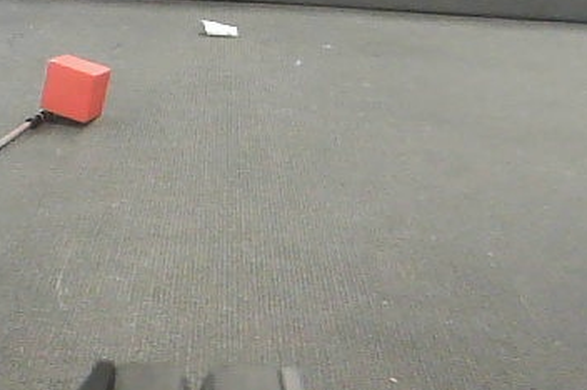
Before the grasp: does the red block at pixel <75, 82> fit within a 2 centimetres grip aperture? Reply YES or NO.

NO

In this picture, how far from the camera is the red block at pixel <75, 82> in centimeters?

57.5 centimetres

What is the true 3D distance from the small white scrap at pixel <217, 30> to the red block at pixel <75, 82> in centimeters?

31.1 centimetres

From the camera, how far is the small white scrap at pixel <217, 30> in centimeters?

84.5 centimetres

